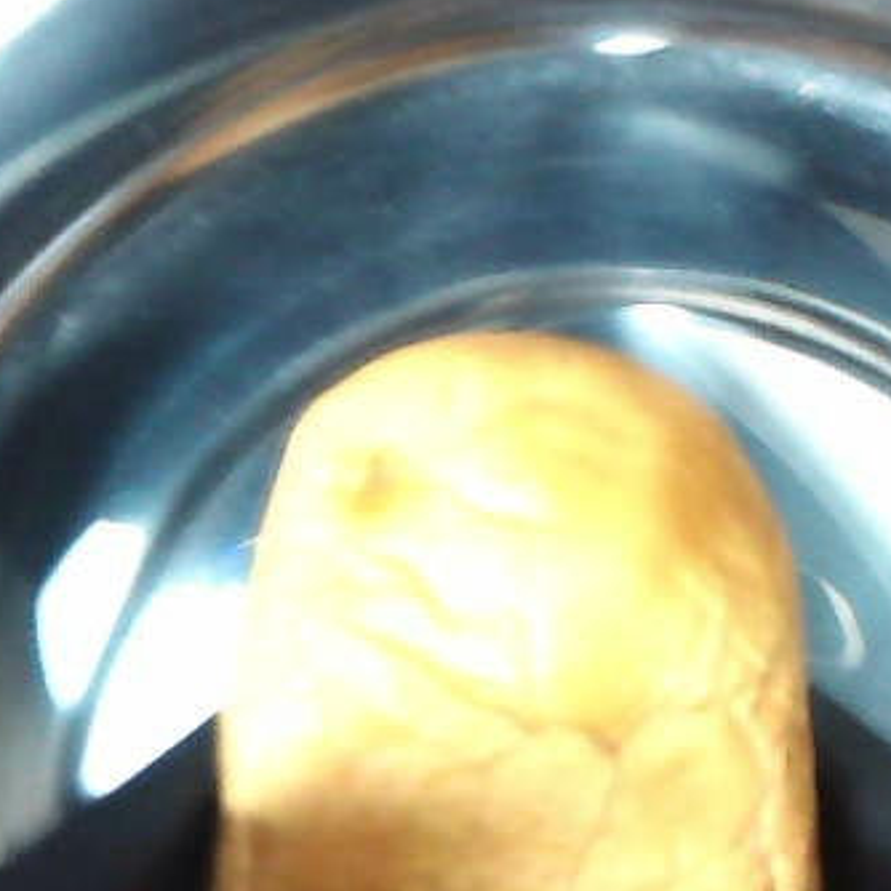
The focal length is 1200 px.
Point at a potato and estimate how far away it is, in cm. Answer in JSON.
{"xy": [521, 748], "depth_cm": 8.4}
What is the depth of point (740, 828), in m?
0.088
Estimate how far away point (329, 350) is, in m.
0.153
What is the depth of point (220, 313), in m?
0.145
